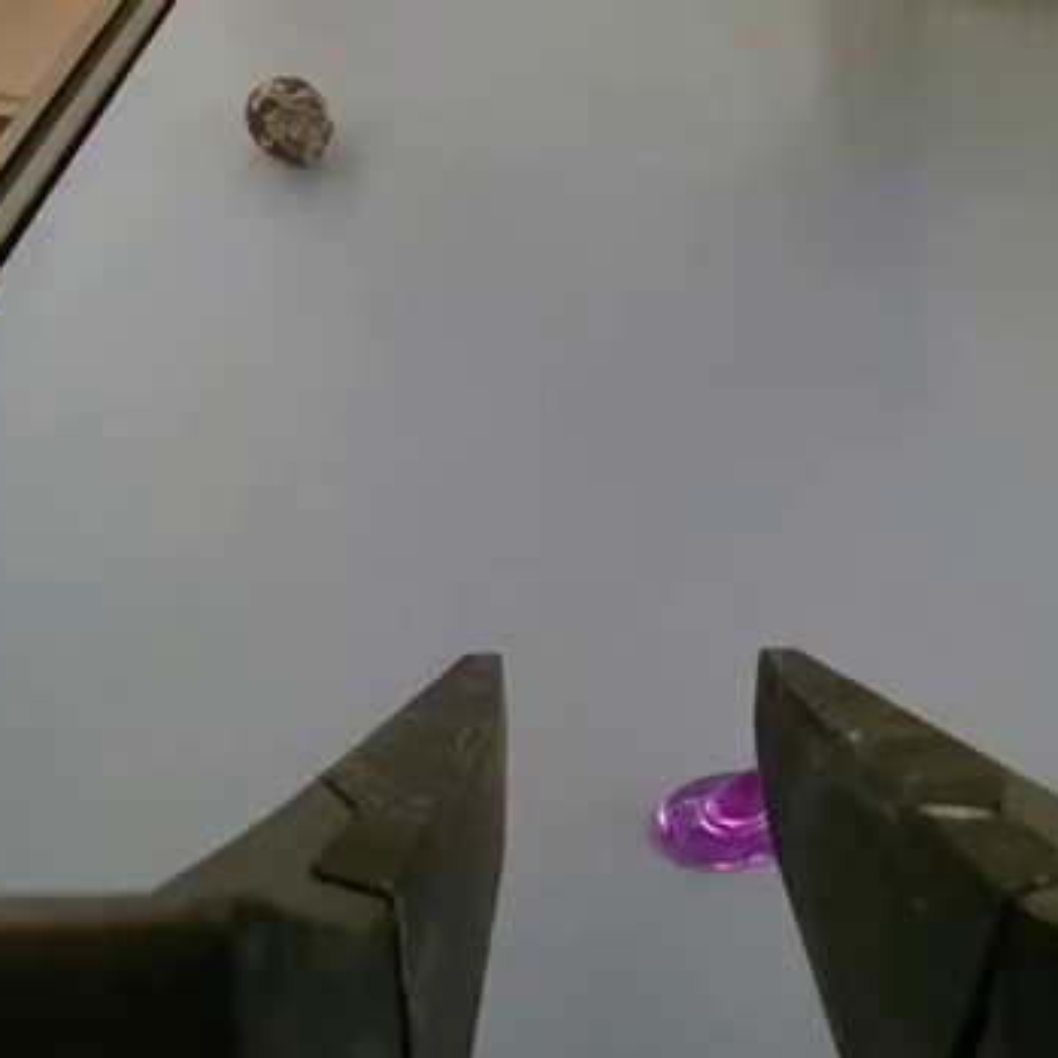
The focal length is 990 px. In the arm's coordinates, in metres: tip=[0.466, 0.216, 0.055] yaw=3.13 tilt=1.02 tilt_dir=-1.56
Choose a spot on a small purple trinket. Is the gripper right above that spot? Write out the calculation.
Small purple trinket: pixel (719, 820)
Spot straight below the gripper: (614, 861)
Error right in the image: about 0.016 m
Error up in the image: about 0.005 m
Image right, in the arm's axes = (cos(yaw), sin(yaw)) = (cos(3.13), sin(3.13)) = (-1.000, 0.012)
Image up, in the arm's axes = (-sin(yaw), cos(yaw)) = (-0.012, -1.000)
Move = error right * image right + error up * image up = 0.016 * (-1.000, 0.012) + 0.005 * (-0.012, -1.000) = (-0.016, -0.005) m
Target = tip + move = (0.466, 0.216) + (-0.016, -0.005) = (0.450, 0.211) m
Length of the move = sqrt((-0.016)^2 + (-0.005)^2) = 0.017 m
Lined up (within 0.02 m)? 0.017 < 0.02, so yes
